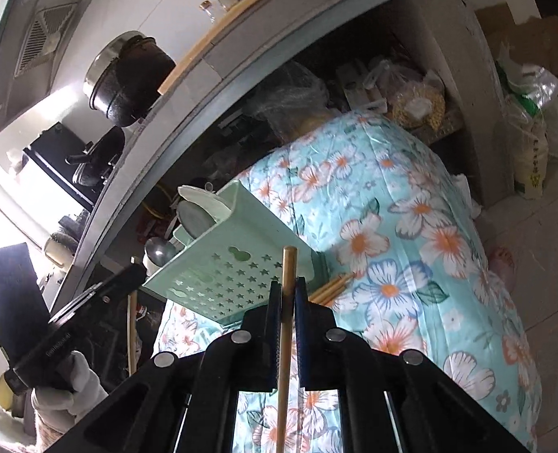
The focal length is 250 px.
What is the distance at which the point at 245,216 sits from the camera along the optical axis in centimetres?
21.4

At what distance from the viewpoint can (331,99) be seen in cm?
66.8

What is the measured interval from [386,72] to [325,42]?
0.313m

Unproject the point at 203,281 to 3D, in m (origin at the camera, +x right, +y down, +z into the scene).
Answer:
(-0.087, 0.063, 0.273)

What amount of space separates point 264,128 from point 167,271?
30.51 inches

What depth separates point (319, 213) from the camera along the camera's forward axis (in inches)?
13.21

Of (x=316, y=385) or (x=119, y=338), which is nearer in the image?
(x=316, y=385)

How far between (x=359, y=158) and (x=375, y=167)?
3.6 centimetres

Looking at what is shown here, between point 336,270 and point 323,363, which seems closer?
point 323,363

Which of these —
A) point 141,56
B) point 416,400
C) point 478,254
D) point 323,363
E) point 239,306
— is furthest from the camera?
point 141,56

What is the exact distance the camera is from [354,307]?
23.2 centimetres

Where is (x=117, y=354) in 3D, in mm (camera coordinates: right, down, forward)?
(-996, 780, 1142)

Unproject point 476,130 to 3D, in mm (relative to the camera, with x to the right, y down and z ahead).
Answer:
(481, -235, 433)

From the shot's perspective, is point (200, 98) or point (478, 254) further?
point (200, 98)

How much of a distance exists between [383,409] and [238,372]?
48 mm

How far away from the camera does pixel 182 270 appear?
0.257 meters

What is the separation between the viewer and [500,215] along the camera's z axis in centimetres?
55.7

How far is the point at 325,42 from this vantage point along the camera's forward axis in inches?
27.39

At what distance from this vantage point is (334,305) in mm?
251

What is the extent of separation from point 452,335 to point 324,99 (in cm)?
56.4

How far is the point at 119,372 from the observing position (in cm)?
109.6

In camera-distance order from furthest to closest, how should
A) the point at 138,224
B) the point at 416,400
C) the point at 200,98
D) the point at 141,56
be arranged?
the point at 138,224 > the point at 141,56 > the point at 200,98 > the point at 416,400

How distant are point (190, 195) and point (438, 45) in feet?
1.726
